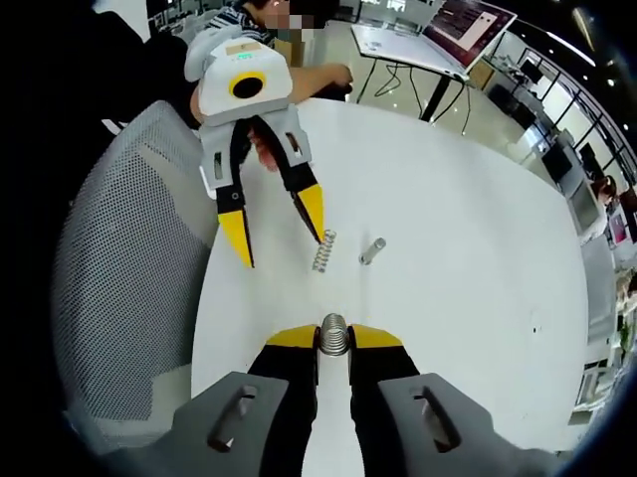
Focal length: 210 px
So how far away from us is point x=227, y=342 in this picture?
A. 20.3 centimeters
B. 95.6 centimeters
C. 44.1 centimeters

A

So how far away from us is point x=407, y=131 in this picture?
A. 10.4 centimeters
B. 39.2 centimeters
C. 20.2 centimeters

B

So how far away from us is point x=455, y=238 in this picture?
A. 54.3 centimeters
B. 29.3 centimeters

B

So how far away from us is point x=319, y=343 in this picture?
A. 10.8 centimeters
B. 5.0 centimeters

A

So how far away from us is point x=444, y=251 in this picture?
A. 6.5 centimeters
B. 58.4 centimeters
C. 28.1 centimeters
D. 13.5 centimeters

C

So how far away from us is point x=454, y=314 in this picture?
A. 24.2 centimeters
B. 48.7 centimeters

A

